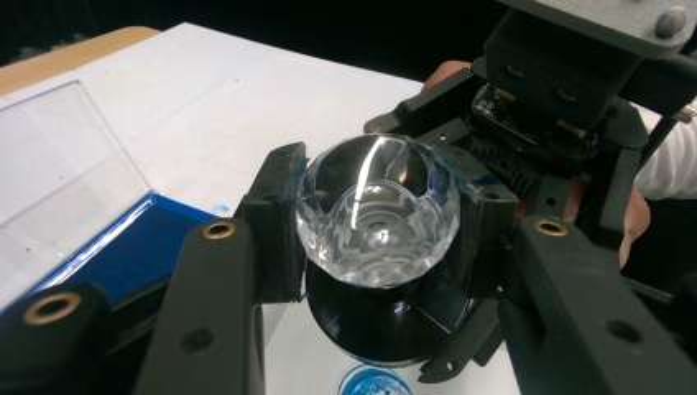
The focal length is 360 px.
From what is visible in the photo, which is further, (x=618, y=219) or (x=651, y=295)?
(x=618, y=219)

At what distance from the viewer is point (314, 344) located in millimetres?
206

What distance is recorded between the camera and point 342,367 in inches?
7.81

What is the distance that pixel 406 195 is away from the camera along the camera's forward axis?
0.09m

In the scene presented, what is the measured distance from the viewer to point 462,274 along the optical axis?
0.305ft

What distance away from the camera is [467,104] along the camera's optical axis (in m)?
0.16

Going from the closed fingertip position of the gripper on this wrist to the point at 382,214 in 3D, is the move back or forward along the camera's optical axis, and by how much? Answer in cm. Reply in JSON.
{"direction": "back", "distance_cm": 2.2}

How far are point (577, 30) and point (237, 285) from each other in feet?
0.34

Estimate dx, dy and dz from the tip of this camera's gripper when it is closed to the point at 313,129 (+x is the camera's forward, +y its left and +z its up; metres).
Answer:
(0.270, 0.043, 0.068)

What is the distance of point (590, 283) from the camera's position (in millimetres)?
62

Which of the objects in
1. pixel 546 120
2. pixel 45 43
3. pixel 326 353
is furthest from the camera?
pixel 45 43

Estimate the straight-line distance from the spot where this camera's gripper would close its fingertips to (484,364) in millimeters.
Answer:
74

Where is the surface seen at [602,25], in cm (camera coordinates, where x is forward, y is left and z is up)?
(8.9, -6.3, 4.3)

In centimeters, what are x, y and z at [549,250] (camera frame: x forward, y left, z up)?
(7.1, -4.0, -1.1)

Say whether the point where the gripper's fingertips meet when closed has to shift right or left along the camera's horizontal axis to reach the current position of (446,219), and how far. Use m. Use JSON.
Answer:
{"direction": "right", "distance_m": 0.019}

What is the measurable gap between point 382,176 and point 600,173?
0.10 m

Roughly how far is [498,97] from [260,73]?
1.242ft

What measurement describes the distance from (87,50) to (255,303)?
561mm

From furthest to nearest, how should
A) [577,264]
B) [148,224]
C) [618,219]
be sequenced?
[148,224] → [618,219] → [577,264]

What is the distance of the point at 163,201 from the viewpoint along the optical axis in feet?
0.82

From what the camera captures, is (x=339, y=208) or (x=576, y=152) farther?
(x=576, y=152)

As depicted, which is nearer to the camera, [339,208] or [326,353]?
[339,208]

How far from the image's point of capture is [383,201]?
0.285 feet

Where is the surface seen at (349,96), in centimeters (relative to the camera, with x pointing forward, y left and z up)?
(44.7, 0.0, 12.7)

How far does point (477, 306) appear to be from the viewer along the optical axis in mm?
116

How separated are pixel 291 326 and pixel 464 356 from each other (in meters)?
0.13
